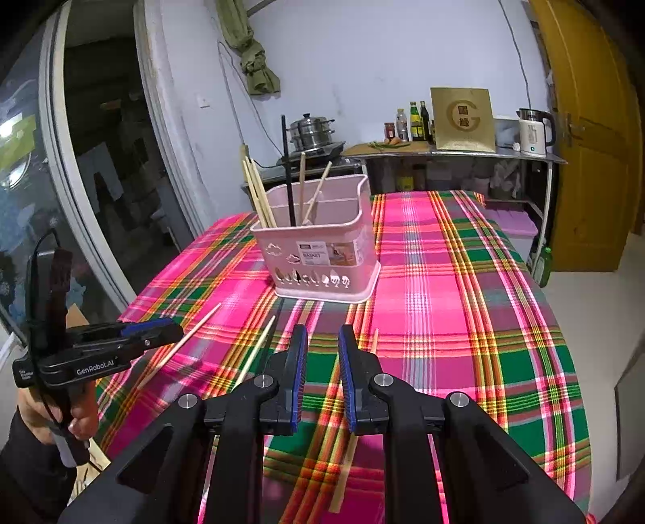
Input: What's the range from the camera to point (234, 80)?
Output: 1180mm.
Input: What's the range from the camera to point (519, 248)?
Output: 1024mm.
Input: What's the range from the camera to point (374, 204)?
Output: 585mm.
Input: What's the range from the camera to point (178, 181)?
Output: 1154mm.
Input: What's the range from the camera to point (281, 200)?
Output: 367mm.
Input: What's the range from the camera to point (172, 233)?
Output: 2083mm.
